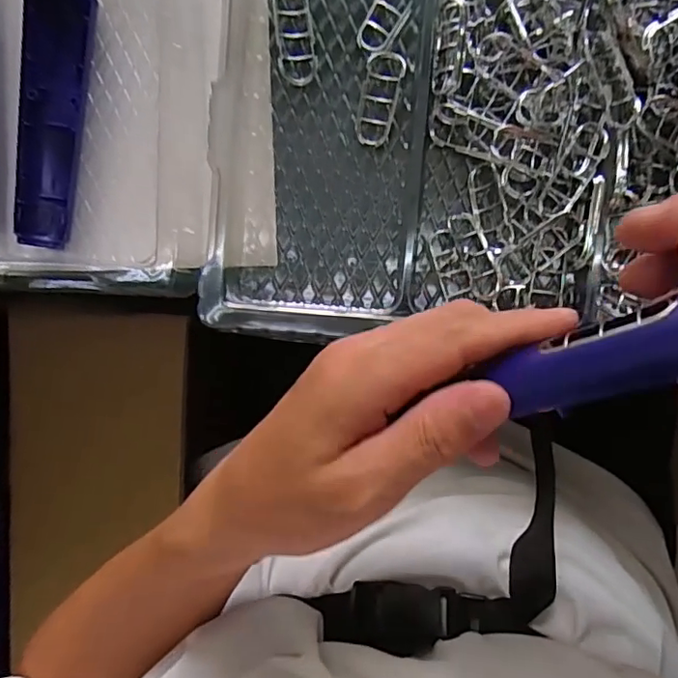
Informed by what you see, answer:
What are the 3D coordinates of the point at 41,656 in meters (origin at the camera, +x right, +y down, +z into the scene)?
(-0.173, 0.186, 0.324)

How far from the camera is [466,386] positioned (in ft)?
0.642

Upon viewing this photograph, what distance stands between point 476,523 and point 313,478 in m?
0.179

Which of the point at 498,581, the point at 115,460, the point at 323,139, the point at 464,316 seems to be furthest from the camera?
the point at 115,460

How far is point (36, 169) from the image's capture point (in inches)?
13.77

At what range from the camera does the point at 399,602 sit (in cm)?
29.8

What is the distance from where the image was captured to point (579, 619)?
0.964ft

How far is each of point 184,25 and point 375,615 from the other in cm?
35.4

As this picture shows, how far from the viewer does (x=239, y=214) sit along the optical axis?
0.337 m

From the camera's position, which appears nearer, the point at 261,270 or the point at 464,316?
the point at 464,316

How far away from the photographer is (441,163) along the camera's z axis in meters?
0.333

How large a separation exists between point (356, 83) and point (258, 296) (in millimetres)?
139

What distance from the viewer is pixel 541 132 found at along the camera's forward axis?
1.018 feet

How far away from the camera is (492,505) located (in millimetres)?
351

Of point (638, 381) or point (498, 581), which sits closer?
point (638, 381)

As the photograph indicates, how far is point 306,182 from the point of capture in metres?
0.341

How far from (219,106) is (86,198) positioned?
10.3cm

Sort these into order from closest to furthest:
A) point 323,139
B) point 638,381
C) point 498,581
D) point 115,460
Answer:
point 638,381 < point 498,581 < point 323,139 < point 115,460

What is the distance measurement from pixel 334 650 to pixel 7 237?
30.4 cm

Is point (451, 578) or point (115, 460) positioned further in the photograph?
point (115, 460)

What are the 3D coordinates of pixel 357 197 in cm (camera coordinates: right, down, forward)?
(1.2, -8.5, 33.9)

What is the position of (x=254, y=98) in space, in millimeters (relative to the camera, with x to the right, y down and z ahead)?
(-49, -142, 340)

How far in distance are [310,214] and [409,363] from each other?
169 millimetres
